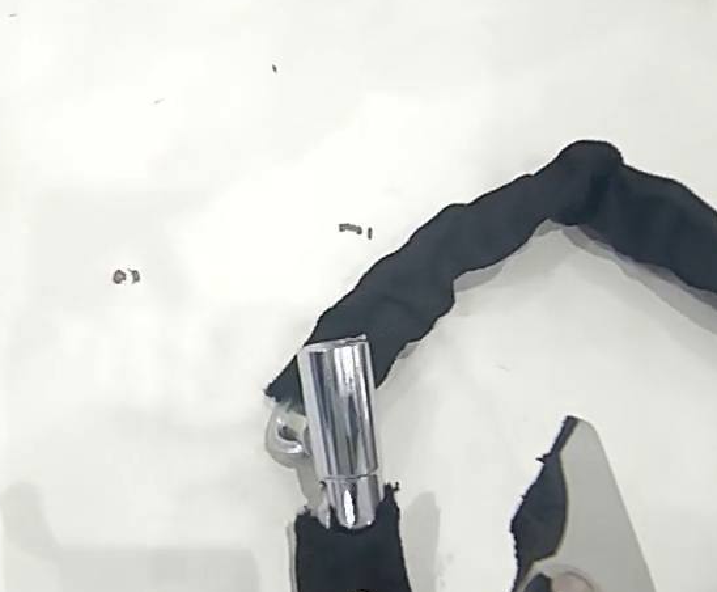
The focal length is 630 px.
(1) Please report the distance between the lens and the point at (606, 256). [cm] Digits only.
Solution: 23.6
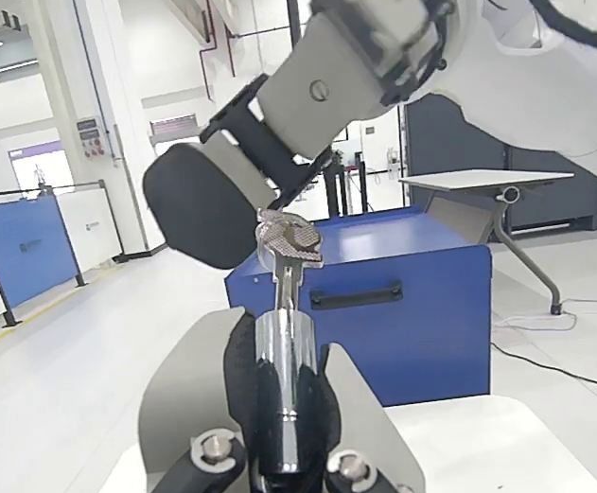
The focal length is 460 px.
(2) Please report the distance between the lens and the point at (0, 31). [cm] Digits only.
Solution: 537.3
